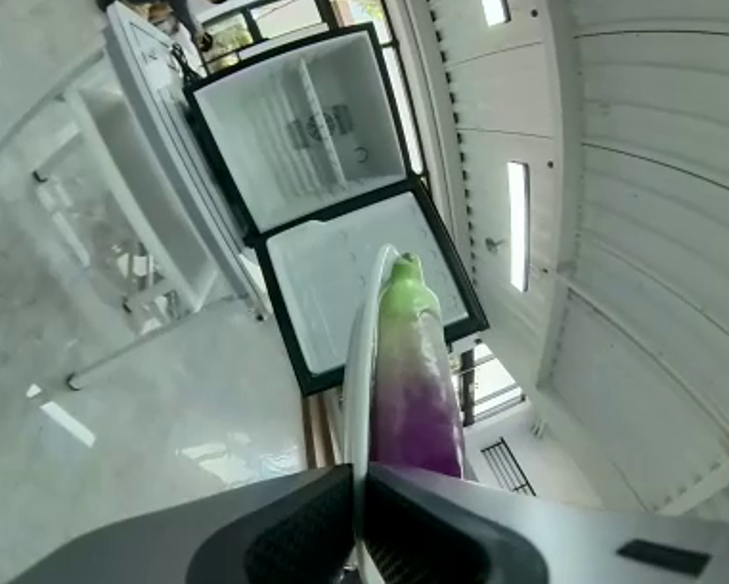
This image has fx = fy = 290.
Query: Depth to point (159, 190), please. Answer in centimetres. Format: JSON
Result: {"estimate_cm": 68.7}
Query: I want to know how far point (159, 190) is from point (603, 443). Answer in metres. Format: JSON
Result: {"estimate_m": 4.001}
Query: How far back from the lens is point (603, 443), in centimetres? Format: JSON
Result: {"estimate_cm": 234.9}
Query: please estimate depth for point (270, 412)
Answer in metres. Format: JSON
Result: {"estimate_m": 2.082}
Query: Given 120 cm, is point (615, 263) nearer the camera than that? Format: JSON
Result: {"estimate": false}
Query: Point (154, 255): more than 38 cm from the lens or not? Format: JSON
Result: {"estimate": true}
